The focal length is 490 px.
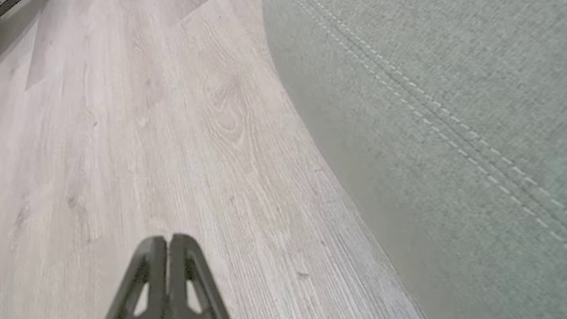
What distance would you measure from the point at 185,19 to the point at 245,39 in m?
0.301

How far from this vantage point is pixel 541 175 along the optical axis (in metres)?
0.217

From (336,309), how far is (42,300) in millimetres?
566

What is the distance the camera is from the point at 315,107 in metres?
0.356

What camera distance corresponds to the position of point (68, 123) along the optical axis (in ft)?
4.165

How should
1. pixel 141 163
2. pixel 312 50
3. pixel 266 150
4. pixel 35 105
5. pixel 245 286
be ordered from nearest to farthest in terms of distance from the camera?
pixel 312 50 → pixel 245 286 → pixel 266 150 → pixel 141 163 → pixel 35 105

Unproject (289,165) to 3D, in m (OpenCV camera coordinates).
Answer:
(0.007, 0.011, 0.797)

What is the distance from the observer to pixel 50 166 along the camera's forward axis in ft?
3.824

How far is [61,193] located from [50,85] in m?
0.603

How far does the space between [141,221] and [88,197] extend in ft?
0.668

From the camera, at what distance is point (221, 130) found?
93.6 cm

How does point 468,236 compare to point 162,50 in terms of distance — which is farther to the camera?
point 162,50

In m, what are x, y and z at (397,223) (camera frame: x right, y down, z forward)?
(0.057, 0.034, 0.281)

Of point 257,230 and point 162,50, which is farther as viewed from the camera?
point 162,50

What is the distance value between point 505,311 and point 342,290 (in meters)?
0.416

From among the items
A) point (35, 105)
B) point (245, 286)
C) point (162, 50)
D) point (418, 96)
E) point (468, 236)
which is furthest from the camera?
point (35, 105)

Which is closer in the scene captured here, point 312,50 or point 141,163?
point 312,50

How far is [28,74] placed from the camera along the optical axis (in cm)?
170.4

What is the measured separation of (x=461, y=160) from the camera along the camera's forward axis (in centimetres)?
24.4

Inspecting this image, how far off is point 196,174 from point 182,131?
14.8cm

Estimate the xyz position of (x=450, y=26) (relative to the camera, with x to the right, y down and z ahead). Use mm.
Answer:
(82, -67, 278)

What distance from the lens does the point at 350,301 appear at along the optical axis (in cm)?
61.3

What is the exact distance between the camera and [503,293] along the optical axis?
22.2cm
